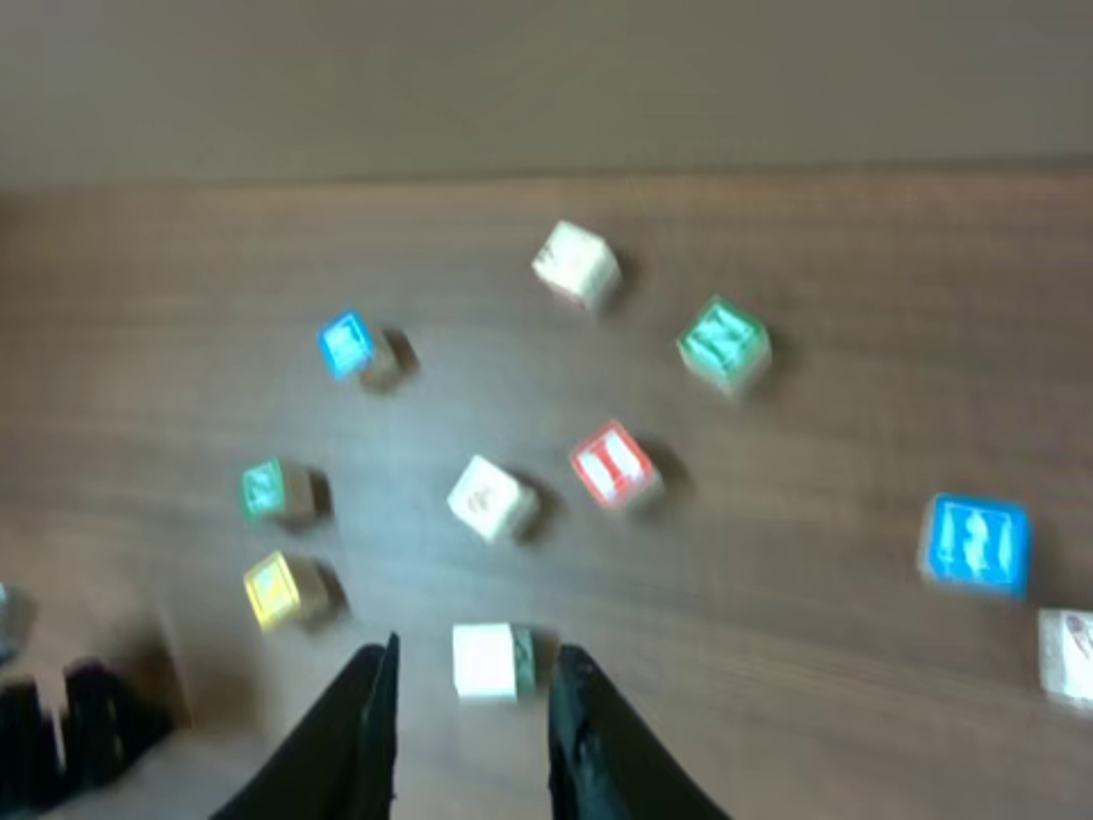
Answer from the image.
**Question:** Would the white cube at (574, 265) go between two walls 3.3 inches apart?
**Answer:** Yes.

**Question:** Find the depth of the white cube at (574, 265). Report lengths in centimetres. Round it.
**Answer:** It's roughly 39 centimetres from the lens.

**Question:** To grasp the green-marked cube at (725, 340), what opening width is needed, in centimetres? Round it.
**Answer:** Roughly 4 centimetres.

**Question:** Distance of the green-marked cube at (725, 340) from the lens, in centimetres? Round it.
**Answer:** 35 centimetres from the camera.

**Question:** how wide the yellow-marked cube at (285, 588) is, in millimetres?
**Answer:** It measures about 38 millimetres.

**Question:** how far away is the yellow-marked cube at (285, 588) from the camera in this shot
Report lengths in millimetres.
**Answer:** Roughly 408 millimetres.

